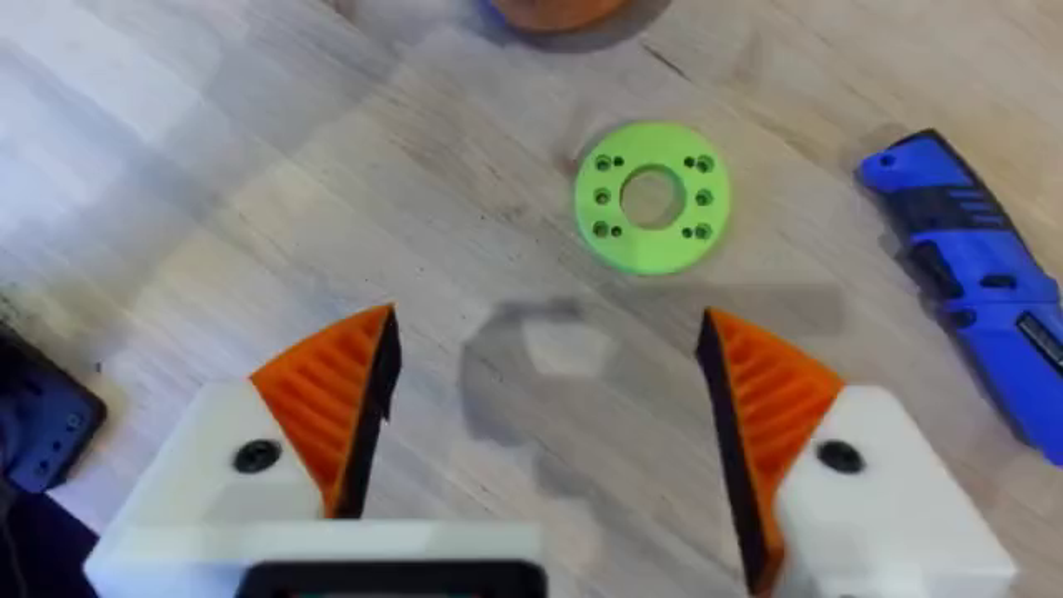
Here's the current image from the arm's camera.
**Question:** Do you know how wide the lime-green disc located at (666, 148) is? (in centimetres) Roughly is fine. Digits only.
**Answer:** 9

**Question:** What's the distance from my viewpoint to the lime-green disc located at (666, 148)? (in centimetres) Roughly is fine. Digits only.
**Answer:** 35

